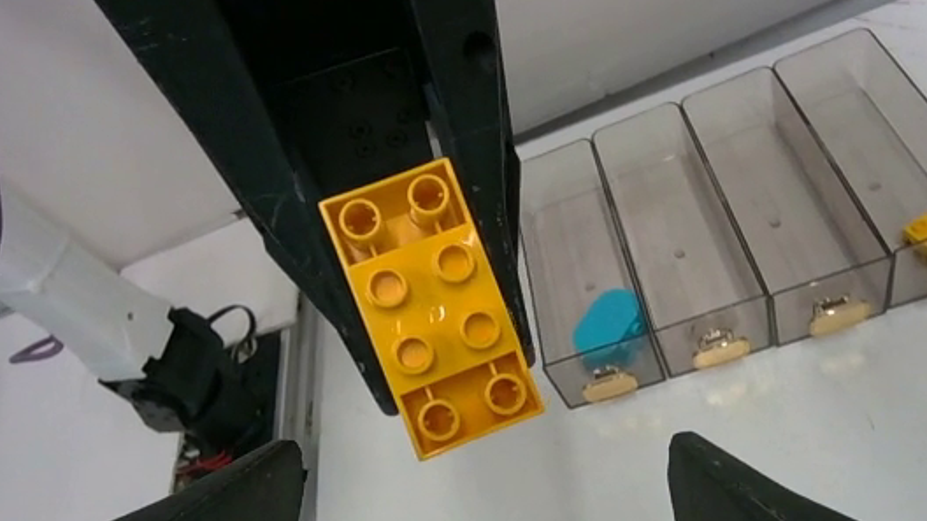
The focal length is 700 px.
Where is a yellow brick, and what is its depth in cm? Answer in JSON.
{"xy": [406, 237], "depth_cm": 16.8}
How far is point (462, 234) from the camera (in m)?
0.162
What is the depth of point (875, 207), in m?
0.532
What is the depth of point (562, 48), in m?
0.741
